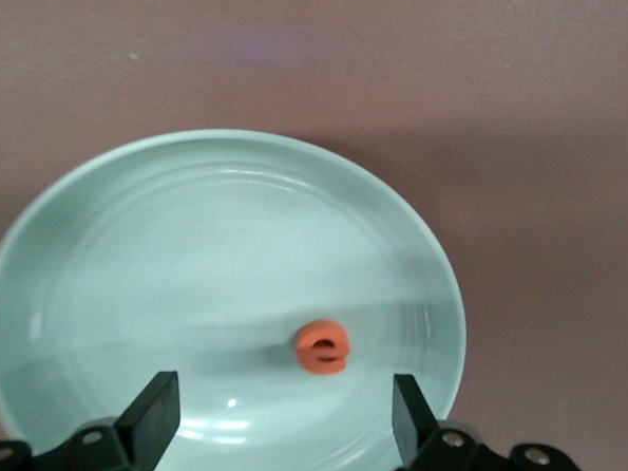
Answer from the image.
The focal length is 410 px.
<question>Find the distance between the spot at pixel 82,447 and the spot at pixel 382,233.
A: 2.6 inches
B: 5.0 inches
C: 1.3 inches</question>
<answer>B</answer>
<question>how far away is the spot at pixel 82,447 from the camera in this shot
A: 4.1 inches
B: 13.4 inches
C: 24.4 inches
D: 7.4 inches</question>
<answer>A</answer>
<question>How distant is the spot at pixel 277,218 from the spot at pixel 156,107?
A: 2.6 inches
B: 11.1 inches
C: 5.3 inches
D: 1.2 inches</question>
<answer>A</answer>
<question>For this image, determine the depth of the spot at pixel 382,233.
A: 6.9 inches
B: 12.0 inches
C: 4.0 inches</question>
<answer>A</answer>
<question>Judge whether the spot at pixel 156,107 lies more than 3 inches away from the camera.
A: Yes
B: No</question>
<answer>A</answer>
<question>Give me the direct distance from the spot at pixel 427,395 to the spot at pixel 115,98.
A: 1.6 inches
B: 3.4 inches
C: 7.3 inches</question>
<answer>C</answer>
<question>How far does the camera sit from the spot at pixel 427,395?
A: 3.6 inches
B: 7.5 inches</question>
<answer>B</answer>
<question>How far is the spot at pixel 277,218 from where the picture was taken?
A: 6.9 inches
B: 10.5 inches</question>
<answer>A</answer>
